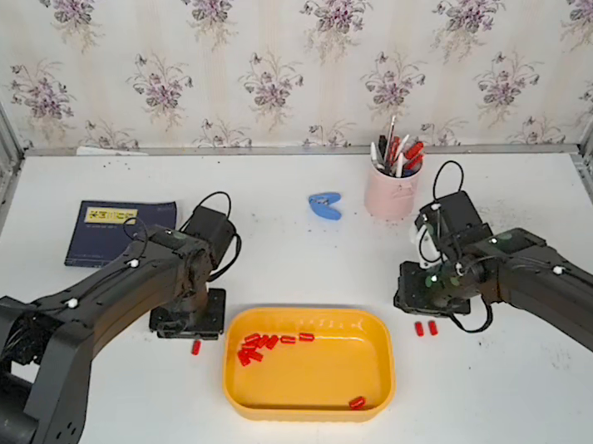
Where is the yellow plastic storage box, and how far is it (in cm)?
(282, 366), 93.2 cm
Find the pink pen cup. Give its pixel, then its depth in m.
(387, 198), 1.068 m
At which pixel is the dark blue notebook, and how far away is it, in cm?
(105, 232), 107.8 cm
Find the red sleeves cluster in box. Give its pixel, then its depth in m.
(249, 352), 0.945 m
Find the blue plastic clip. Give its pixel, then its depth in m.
(322, 203), 1.124 m
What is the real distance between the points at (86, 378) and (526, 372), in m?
0.69
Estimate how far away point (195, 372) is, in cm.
93.5
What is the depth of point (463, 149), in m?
1.26
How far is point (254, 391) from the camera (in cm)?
92.4
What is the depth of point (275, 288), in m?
1.08
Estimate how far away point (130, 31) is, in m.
1.07
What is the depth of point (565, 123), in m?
1.24
